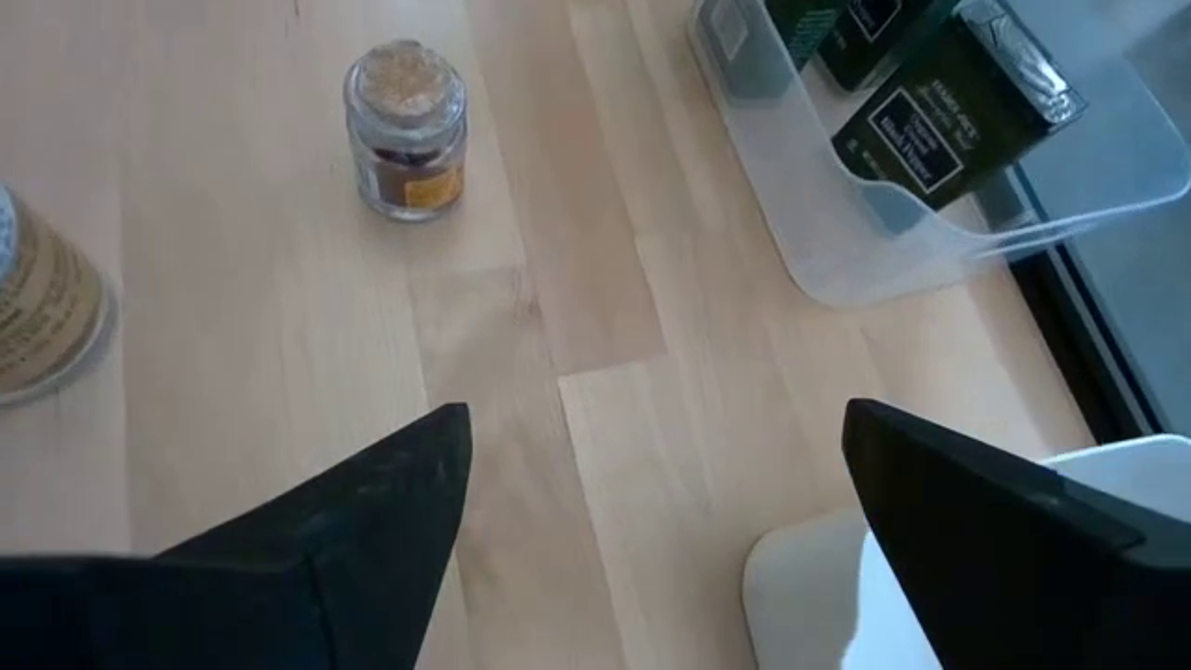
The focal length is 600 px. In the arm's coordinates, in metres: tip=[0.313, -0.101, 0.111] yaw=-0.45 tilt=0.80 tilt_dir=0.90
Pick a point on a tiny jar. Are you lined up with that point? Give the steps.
Tiny jar: at (402, 84)
Going straight down, the gripper lands at: (552, 517)
Error right in the picture ≈ -0.062 m
Error up in the picture ≈ 0.122 m
Picture right, in the arm's axes = (cos(yaw), sin(yaw)) = (cos(-0.45), sin(-0.45)) = (0.900, -0.435)
Picture up, in the arm's axes = (-sin(yaw), cos(yaw)) = (0.435, 0.900)
Move = error right · picture right + error up · picture up = -0.062 · (0.900, -0.435) + 0.122 · (0.435, 0.900) = (-0.003, 0.137) m
Goal = tip + move = (0.313, -0.101) + (-0.003, 0.137) = (0.310, 0.036) m
Distance to move = √((-0.003)² + 0.137²) = 0.137 m
Lined up (within 0.02 m)? 0.137 ≥ 0.02, so no
